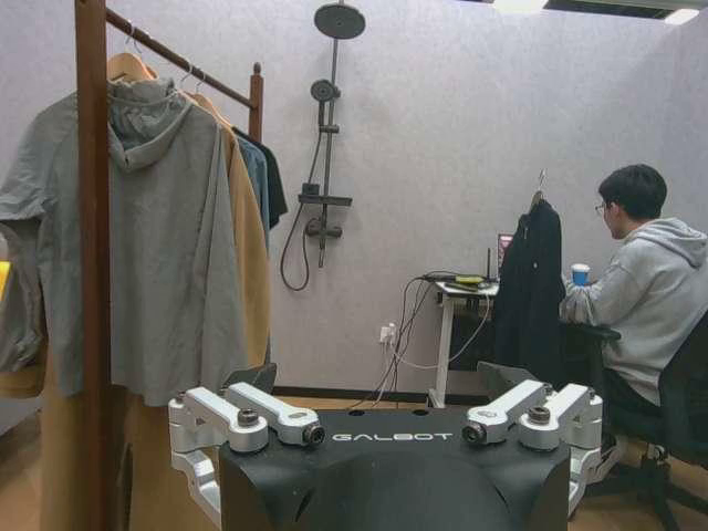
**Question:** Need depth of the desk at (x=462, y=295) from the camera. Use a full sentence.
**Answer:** Relative to the camera, the desk at (x=462, y=295) sits at a depth of 1.92 m.

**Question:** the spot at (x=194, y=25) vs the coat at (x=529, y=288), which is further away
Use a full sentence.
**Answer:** Ranking the spot at (x=194, y=25) and the coat at (x=529, y=288) by depth, the farther comes out as the spot at (x=194, y=25).

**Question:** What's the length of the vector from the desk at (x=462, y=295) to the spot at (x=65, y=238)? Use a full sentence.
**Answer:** Going straight from the desk at (x=462, y=295) to the spot at (x=65, y=238) covers 1.48 m.

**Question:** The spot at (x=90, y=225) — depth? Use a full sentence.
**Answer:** Seen from the camera, the spot at (x=90, y=225) lies at a depth of 0.87 m.

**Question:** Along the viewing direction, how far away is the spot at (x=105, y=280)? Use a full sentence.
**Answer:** The depth of the spot at (x=105, y=280) is 0.91 m.

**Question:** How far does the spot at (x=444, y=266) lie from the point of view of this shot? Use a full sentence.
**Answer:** In camera coordinates, the spot at (x=444, y=266) has a depth of 2.44 m.

